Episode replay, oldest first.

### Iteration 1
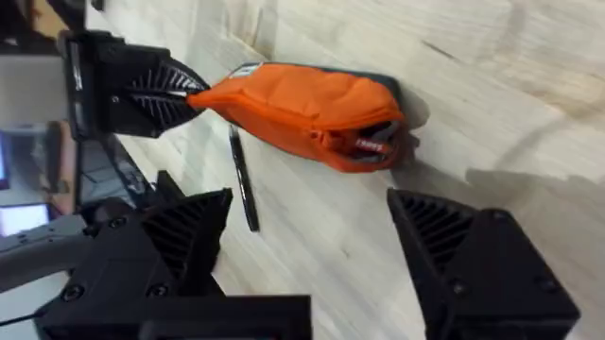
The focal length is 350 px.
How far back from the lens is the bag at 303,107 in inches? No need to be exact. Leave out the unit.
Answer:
10
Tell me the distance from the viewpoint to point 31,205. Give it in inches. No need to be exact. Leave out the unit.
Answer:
88
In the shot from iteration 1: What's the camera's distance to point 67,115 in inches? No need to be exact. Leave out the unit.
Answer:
13
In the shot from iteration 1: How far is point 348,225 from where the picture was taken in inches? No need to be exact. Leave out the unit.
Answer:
14

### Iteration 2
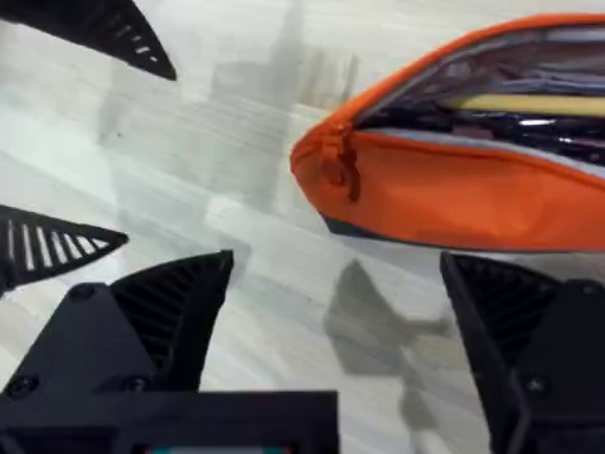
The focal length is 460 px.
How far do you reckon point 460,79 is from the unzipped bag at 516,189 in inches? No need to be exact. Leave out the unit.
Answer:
3
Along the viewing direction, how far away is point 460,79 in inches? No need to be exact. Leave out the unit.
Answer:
10
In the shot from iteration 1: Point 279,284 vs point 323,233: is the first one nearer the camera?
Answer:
No
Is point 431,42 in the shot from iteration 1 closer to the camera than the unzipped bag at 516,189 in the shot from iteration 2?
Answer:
No
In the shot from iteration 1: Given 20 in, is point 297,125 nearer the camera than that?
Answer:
Yes
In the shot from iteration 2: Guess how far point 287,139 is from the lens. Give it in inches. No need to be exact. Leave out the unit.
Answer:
14
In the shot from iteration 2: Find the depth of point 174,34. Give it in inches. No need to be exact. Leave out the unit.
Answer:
17
